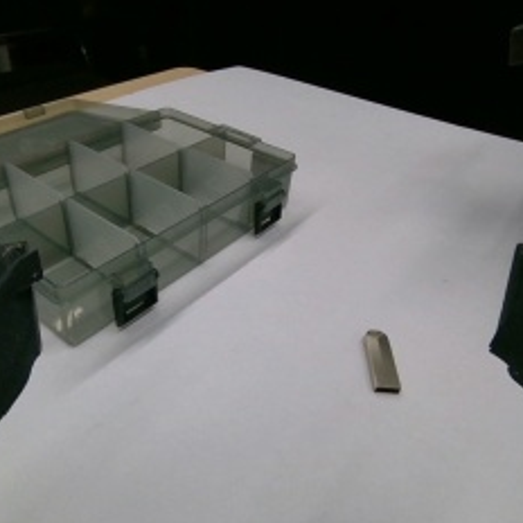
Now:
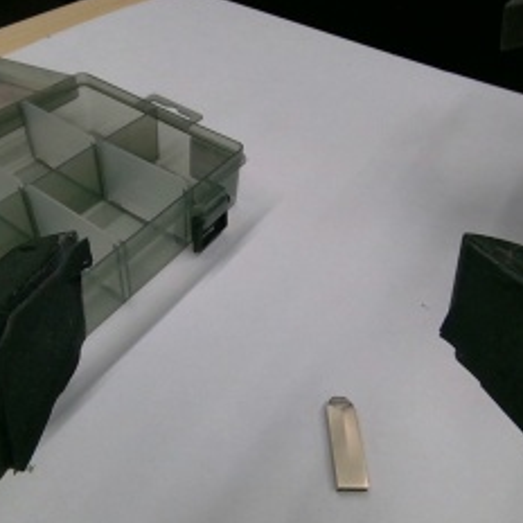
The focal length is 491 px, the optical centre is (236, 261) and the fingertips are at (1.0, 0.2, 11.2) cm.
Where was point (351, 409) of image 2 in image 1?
[386, 339]
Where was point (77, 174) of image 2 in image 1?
[160, 174]
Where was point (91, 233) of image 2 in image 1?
[181, 201]
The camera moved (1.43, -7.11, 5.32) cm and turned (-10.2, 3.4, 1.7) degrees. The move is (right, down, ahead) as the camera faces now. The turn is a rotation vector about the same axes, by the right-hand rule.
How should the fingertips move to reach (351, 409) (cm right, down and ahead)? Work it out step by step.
Same point in image 1: (386, 339)
Lens distortion: small
Without the rotation = (386, 339) rotated by (10.2, -3.4, -1.7) degrees = (354, 246)
Disparity in y = 246 - 409 = -163 px
Pixels from centre = 246 - 261 = -15 px
Depth = (focal length * move down - pixels from centre * move ahead) / disparity = (491 * (-7.11) - (-15) * 5.32) / (-163) = (-3491.01 - (-79.8)) / (-163) = -3411.21 / (-163) = 20.9 cm
Right of the camera = (x - centre x) * depth / focal length = (351 - 236) * 20.9 / 491 = 4.9 cm
Down from the camera = (y - centre y) * depth / focal length = (409 - 261) * 20.9 / 491 = 6.3 cm
From the fingertips = (right, down, depth) - fingertips = (4.9, 6.3, 20.9) - (1.0, 0.2, 11.2) = (3.9, 6.1, 9.7) cm
Between the fingers? no
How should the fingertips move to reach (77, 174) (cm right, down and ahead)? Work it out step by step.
Same point in image 1: (160, 174)
Lens distortion: small
Without the rotation = (160, 174) rotated by (10.2, -3.4, -1.7) degrees = (121, 81)
Disparity in y = 81 - 174 = -93 px
Pixels from centre = 81 - 261 = -180 px
Depth = (focal length * move down - pixels from centre * move ahead) / disparity = (491 * (-7.11) - (-180) * 5.32) / (-93) = (-3491.01 - (-957.6)) / (-93) = -2533.41 / (-93) = 27.2 cm
Right of the camera = (x - centre x) * depth / focal length = (77 - 236) * 27.2 / 491 = -8.8 cm
Down from the camera = (y - centre y) * depth / focal length = (174 - 261) * 27.2 / 491 = -4.8 cm
From the fingertips = (right, down, depth) - fingertips = (-8.8, -4.8, 27.2) - (1.0, 0.2, 11.2) = (-9.8, -5.0, 16.0) cm
Between the fingers? no
